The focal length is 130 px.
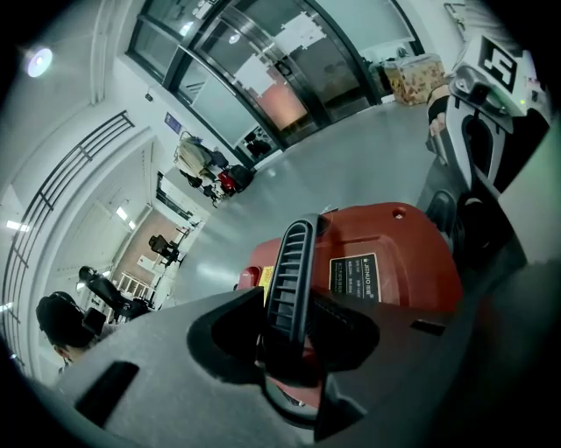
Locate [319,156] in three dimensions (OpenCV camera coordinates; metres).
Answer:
(0.423, -0.729, 1.297)

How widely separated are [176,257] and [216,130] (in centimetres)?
330.0

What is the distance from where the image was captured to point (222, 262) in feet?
4.025

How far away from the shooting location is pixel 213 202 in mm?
3074

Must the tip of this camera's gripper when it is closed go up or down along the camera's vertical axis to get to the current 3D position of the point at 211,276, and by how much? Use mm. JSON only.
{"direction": "down", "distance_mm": 482}

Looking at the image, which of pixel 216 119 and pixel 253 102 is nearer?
pixel 253 102

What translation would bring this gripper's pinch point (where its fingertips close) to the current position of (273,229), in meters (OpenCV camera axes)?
(-0.063, -0.007, 0.900)

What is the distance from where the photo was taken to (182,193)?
298.6cm

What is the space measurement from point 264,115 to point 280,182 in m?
1.410

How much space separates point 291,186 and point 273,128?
59.91 inches

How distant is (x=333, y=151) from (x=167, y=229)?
27.114 ft

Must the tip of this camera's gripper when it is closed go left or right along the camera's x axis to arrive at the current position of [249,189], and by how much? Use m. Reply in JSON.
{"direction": "left", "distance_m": 0.530}

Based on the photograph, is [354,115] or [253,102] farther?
[253,102]

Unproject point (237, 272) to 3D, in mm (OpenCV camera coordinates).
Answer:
(-334, 381, 961)

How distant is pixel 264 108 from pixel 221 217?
6.611ft

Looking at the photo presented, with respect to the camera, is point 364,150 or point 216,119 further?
point 216,119

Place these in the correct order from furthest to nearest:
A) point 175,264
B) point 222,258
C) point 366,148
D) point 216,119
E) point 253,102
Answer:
point 175,264
point 216,119
point 253,102
point 222,258
point 366,148

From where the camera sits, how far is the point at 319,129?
5.994 feet

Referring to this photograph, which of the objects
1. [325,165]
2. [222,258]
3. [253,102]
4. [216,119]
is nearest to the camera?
[325,165]

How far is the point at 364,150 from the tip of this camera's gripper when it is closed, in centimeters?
120.1

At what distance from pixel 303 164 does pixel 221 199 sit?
248.6 cm

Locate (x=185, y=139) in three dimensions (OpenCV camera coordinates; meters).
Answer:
(-1.731, -1.544, 1.857)

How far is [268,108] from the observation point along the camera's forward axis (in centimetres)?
172.1

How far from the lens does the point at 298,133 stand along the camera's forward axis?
6.519 ft

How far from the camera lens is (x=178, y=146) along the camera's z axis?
198.6 centimetres

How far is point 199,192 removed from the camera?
3.192m

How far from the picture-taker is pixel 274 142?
2154 mm
